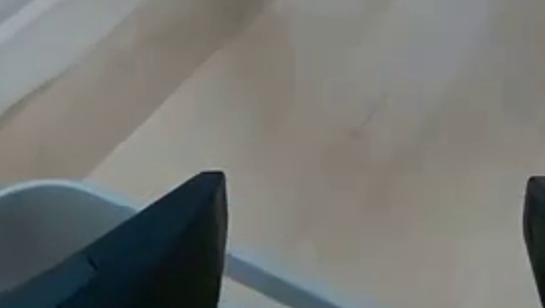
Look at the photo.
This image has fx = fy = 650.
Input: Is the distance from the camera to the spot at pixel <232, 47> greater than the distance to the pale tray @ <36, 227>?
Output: Yes.
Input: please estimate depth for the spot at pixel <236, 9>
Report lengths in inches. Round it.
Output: Roughly 12 in.
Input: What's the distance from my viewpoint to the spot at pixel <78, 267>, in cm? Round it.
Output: Roughly 7 cm.
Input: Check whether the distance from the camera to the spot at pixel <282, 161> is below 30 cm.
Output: Yes.
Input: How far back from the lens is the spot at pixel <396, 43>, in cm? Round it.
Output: Roughly 29 cm.
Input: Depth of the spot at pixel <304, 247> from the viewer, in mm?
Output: Roughly 237 mm.
